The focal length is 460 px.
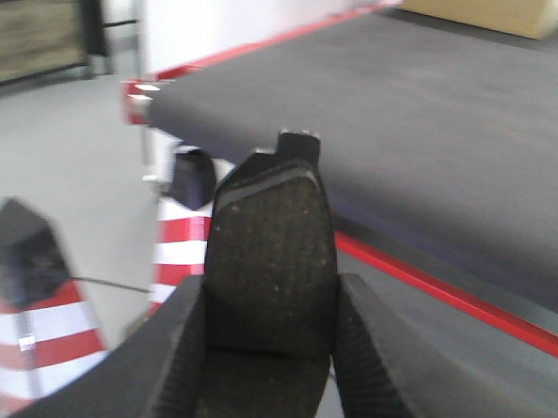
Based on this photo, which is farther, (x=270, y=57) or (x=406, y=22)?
(x=406, y=22)

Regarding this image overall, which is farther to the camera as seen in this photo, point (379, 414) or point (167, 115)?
point (167, 115)

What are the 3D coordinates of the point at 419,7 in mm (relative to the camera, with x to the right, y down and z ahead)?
(445, -641, 1472)

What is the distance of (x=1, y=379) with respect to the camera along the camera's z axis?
0.952m

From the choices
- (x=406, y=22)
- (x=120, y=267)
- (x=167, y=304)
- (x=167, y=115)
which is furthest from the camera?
(x=120, y=267)

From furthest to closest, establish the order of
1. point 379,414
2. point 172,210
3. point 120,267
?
1. point 120,267
2. point 172,210
3. point 379,414

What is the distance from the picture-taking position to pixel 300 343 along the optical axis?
120 mm

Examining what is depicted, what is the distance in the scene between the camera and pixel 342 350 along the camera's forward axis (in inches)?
4.39

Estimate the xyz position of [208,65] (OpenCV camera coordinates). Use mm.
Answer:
(-159, -325, 1036)

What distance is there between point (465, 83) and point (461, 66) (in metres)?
0.107

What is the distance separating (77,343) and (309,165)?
3.141ft

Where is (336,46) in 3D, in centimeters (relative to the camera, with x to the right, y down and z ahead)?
(14.4, -40.9, 115.8)

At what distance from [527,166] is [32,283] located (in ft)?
2.710

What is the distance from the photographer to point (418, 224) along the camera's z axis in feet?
2.128

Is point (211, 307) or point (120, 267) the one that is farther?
point (120, 267)

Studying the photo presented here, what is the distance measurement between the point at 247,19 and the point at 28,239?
86.2cm

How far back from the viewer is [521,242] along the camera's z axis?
587mm

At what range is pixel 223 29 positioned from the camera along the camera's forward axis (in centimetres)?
138.4

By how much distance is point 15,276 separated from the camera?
783mm

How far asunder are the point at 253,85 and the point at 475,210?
1.681 feet

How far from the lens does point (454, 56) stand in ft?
3.660

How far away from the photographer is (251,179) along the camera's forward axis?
12.0cm

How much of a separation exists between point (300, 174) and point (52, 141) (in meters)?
2.611
